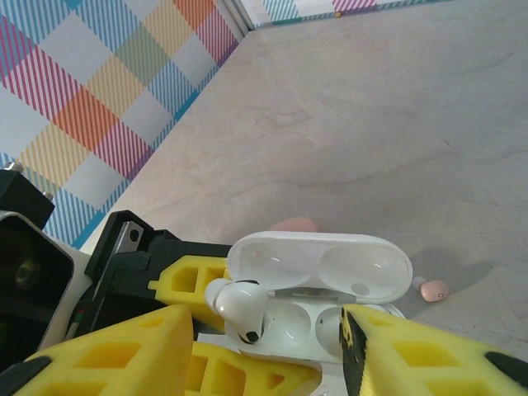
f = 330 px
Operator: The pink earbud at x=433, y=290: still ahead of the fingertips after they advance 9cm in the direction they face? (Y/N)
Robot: Y
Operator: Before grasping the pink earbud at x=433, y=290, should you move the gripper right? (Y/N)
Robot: Y
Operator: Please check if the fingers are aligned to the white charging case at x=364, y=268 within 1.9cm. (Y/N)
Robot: N
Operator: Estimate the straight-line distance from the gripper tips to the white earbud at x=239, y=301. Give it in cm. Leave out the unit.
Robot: 1.1
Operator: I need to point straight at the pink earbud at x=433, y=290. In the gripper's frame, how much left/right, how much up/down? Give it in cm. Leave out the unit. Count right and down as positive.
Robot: [14.1, 11.3]
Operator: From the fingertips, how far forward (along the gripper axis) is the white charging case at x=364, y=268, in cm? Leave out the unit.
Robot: 1.7
